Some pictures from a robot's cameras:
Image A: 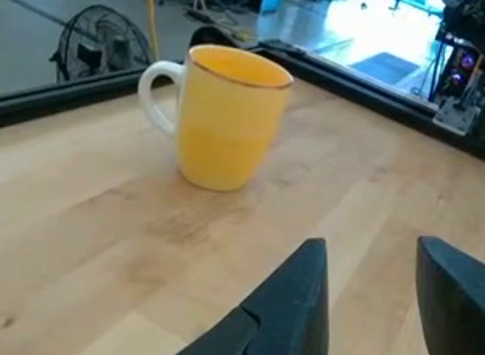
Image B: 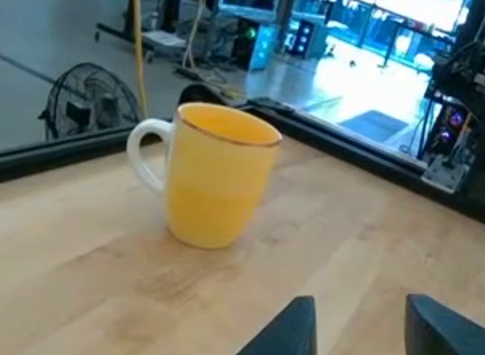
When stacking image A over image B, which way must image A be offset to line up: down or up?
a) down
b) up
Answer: a
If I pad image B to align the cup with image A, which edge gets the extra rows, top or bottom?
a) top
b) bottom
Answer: b
